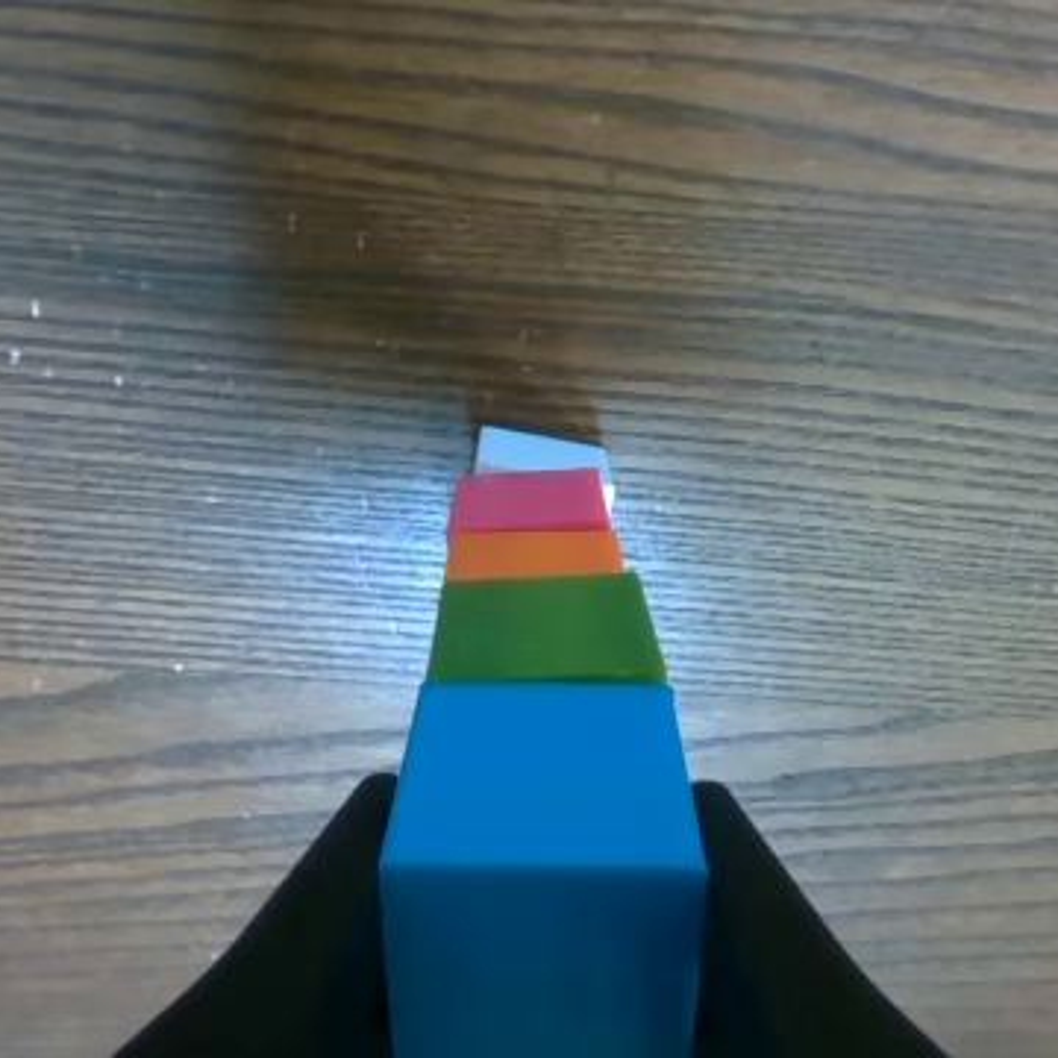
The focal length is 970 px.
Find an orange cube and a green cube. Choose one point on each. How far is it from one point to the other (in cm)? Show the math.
Orange cube: pixel (492, 556), depth ~ 13.4 cm
Green cube: pixel (524, 630), depth ~ 11.6 cm
Difference in the image plane ~ 1.0 cm
Depth difference = 13.4 - 11.6 = 1.8 cm
Distance = sqrt(difference in the image plane**2 + depth difference**2) = sqrt(1.0**2 + 1.8**2) = 2.1 cm
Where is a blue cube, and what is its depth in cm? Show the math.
Location: (545, 871)
Edges: (380, 871), (706, 871)
Span in the image = 706 - 380 = 326 px
True span ~ 2.8 cm
Depth = focal length * true span / span in the image = 970 * 2.8 / 326 = 8.3 cm
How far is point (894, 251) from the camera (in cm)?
18.8
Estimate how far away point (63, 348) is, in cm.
19.0
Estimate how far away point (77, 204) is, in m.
0.18
